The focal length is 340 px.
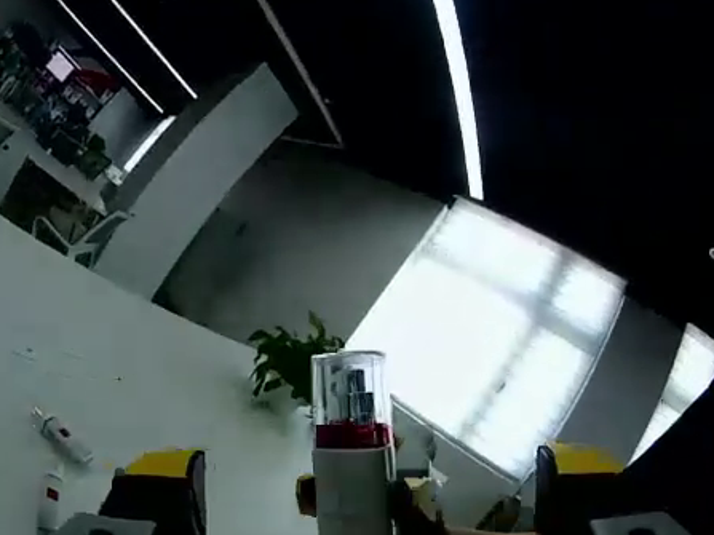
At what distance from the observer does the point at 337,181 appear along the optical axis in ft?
11.721

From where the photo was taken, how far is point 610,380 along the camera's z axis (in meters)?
1.852

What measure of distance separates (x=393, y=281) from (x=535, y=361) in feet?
4.355

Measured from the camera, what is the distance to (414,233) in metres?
2.974

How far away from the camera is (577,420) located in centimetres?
183.6

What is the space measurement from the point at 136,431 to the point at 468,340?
2.354 meters

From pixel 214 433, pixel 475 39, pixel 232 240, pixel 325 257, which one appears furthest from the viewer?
pixel 232 240

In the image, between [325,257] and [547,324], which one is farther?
[325,257]

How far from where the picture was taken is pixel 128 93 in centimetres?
451.3

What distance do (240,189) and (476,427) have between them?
372.8cm

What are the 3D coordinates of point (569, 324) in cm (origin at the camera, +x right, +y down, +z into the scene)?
(162.0, 41.0, 219.0)

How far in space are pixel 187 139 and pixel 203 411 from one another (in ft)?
8.328

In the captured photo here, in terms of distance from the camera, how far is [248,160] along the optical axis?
306.6 centimetres

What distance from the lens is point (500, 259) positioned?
103.40 inches

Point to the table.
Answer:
[0, 377]

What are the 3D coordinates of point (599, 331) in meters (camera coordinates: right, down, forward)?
(1.857, 0.451, 2.071)

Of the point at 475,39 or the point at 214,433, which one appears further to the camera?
the point at 475,39

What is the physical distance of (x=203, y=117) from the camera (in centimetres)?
254.8
